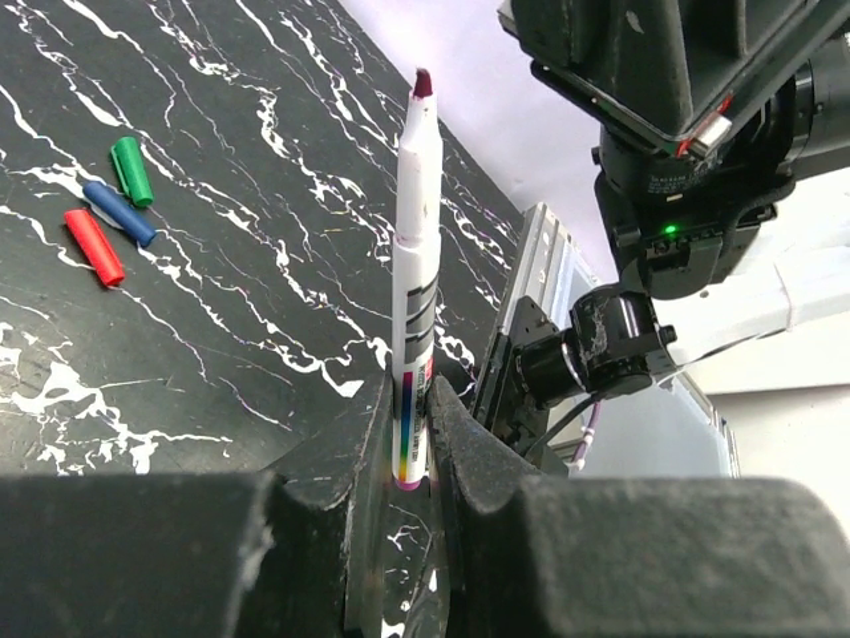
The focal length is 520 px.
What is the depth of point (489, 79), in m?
0.616
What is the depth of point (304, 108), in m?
0.450
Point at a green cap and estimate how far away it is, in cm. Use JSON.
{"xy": [125, 152], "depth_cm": 30.4}
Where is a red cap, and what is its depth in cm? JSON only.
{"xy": [81, 222], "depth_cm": 27.0}
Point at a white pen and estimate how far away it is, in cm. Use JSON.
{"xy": [420, 145], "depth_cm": 9.2}
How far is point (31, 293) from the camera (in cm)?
25.1
